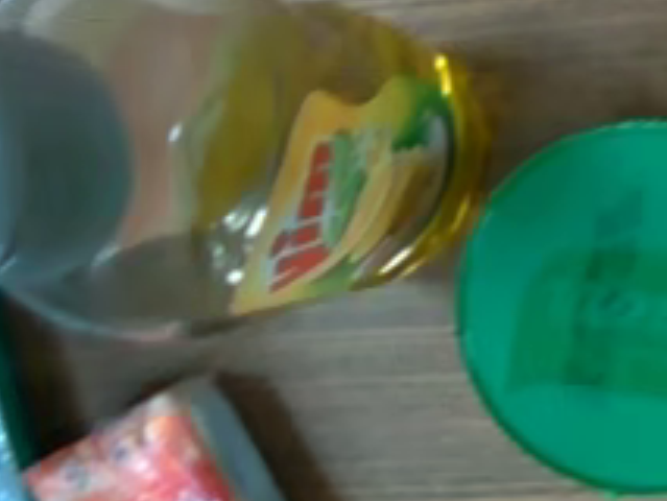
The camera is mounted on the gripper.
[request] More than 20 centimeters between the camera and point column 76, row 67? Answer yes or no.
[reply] No
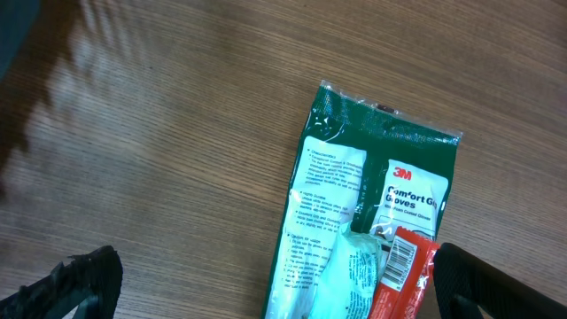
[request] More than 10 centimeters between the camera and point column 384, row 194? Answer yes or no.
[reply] Yes
